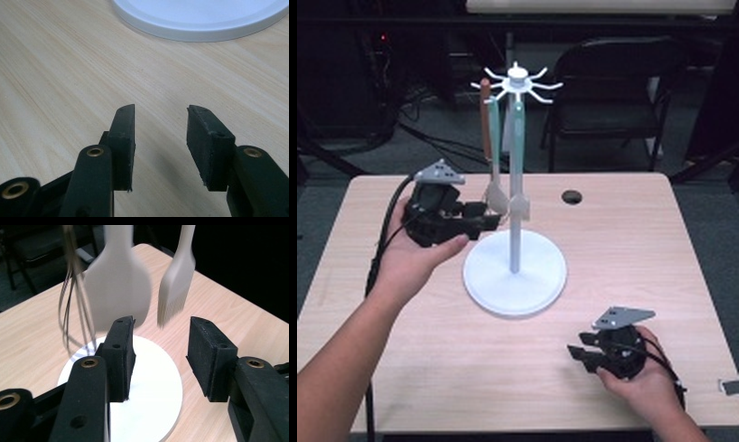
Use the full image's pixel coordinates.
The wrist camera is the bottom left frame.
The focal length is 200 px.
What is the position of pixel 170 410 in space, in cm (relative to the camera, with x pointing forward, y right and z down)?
(31.4, 4.2, 12.4)

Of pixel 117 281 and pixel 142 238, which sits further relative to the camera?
pixel 142 238

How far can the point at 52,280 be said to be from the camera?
55.39 inches

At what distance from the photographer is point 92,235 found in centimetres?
107.8

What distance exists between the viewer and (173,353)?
15.37 inches

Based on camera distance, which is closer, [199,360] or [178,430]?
[199,360]

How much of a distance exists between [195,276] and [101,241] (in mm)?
1544

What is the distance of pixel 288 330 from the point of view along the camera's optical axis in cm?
45.4

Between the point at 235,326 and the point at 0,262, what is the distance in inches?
68.86

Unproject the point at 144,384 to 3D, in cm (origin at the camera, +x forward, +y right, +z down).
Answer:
(33.8, 0.1, 8.8)

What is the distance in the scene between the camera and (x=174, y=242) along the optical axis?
58.71 inches

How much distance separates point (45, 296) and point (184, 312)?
32.5 cm

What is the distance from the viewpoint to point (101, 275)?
116 mm

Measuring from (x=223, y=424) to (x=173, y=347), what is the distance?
0.531 feet

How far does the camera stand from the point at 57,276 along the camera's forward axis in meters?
1.43

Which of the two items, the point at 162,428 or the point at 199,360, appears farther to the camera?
the point at 162,428

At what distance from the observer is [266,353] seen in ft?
1.34

